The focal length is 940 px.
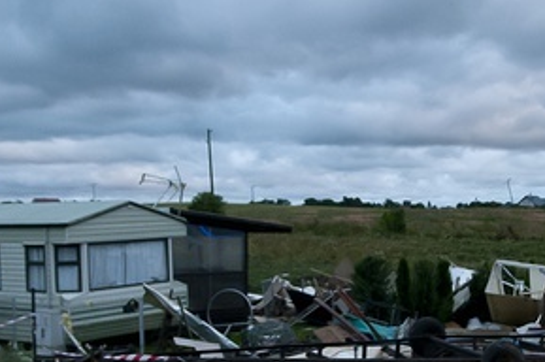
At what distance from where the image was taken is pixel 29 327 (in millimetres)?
17835

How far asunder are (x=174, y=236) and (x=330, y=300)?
368 cm

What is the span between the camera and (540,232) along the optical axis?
56.2 meters

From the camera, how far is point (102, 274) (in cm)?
1894

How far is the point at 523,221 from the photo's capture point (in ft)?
225

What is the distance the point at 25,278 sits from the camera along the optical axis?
1859 centimetres

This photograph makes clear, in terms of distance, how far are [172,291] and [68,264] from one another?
2.53 metres

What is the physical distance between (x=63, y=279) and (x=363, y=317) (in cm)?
602

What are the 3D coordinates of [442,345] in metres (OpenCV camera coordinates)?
(2.51, 2.45, 13.63)

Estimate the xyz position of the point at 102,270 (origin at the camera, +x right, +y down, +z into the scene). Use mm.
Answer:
(-3291, 1777, 18963)

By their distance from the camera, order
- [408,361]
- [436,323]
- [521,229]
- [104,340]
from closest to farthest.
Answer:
[408,361] → [436,323] → [104,340] → [521,229]

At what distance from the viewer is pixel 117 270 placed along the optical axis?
19.3m

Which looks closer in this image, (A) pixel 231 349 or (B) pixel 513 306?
(A) pixel 231 349

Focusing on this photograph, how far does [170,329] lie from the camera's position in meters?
19.3

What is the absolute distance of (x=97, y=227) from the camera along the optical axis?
18.8 metres

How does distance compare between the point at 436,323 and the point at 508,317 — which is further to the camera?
the point at 508,317

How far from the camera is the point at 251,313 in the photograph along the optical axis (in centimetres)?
2023

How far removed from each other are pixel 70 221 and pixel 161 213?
2653mm

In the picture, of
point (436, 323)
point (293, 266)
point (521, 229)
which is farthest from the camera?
point (521, 229)

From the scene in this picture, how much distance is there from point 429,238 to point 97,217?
35.1 metres

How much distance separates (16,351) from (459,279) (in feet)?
42.0

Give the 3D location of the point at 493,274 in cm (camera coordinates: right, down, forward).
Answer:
(511, 216, 2129)

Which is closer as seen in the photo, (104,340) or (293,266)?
(104,340)
